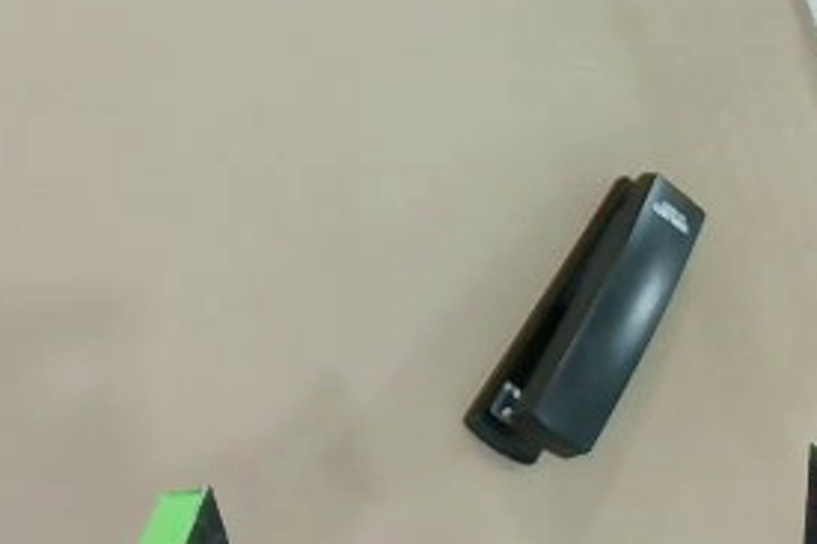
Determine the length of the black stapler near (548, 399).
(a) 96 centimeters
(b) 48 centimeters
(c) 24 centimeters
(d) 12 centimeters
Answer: d
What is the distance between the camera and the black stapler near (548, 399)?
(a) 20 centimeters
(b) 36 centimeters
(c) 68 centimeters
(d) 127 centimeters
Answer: b
